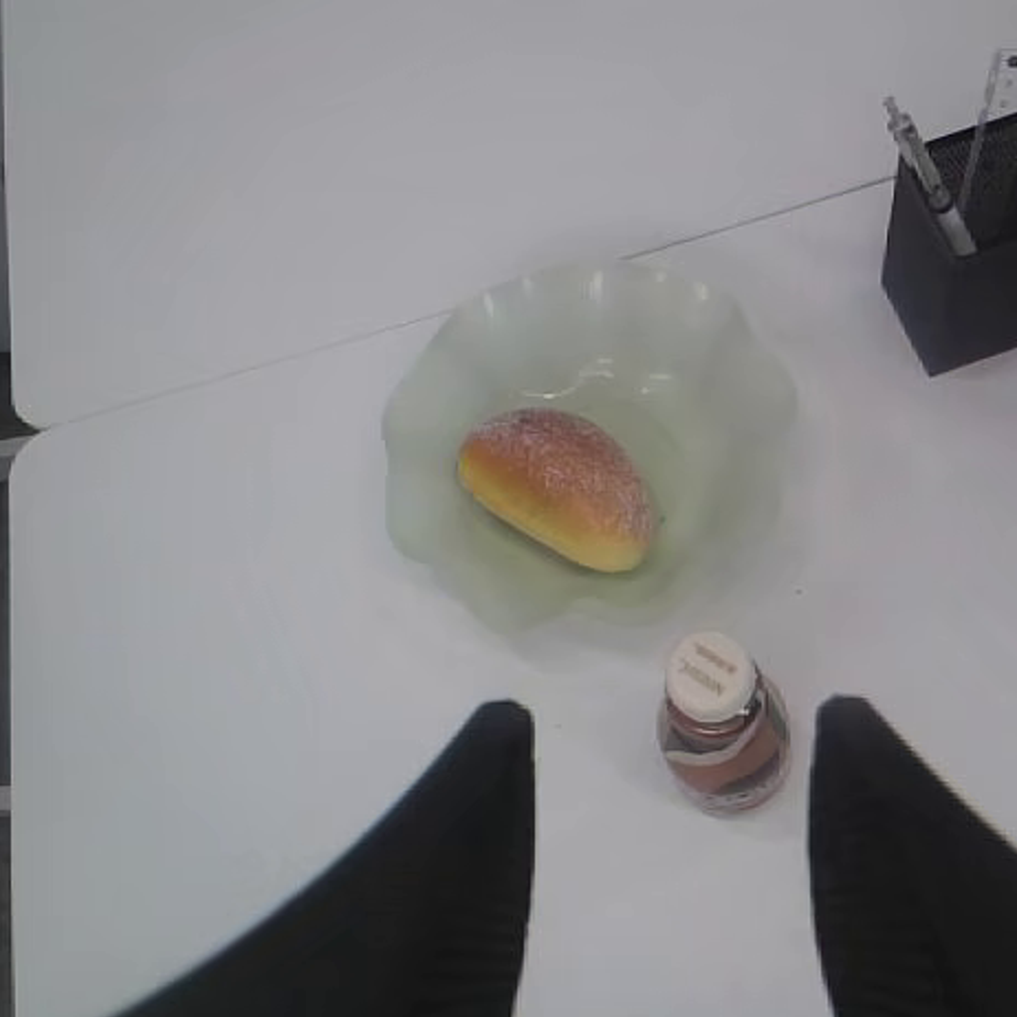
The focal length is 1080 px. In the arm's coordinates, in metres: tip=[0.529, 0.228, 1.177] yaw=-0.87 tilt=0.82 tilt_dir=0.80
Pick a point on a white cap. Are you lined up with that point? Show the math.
White cap: pixel (709, 681)
Where the gripper would land if lowered straight down: (754, 957)
Offset right in the image ≈ -0.009 m
Offset up in the image ≈ 0.082 m
Image right, in the arm's axes = (cos(yaw), sin(yaw)) = (cos(-0.87), sin(-0.87)) = (0.645, -0.764)
Image up, in the arm's axes = (-sin(yaw), cos(yaw)) = (0.764, 0.645)
Move = offset right * image right + offset up * image up = -0.009 * (0.645, -0.764) + 0.082 * (0.764, 0.645) = (0.057, 0.060) m
Goal = tip + move = (0.529, 0.228) + (0.057, 0.060) = (0.586, 0.288) m
Distance to move = sqrt(0.057^2 + 0.060^2) = 0.083 m
Lined up (within 0.02 m)? 0.083 >= 0.02, so no
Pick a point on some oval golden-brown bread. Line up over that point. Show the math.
Oval golden-brown bread: pixel (549, 472)
Where the gripper would land if lowered straight down: (754, 957)
Offset right in the image ≈ -0.093 m
Offset up in the image ≈ 0.218 m
Image right, in the arm's axes = (cos(yaw), sin(yaw)) = (cos(-0.87), sin(-0.87)) = (0.645, -0.764)
Image up, in the arm's axes = (-sin(yaw), cos(yaw)) = (0.764, 0.645)
Move = offset right * image right + offset up * image up = -0.093 * (0.645, -0.764) + 0.218 * (0.764, 0.645) = (0.107, 0.212) m
Goal = tip + move = (0.529, 0.228) + (0.107, 0.212) = (0.636, 0.440) m
Distance to move = sqrt(0.107^2 + 0.212^2) = 0.237 m
Lined up before the move (within 0.02 m)? 0.237 >= 0.02, so no
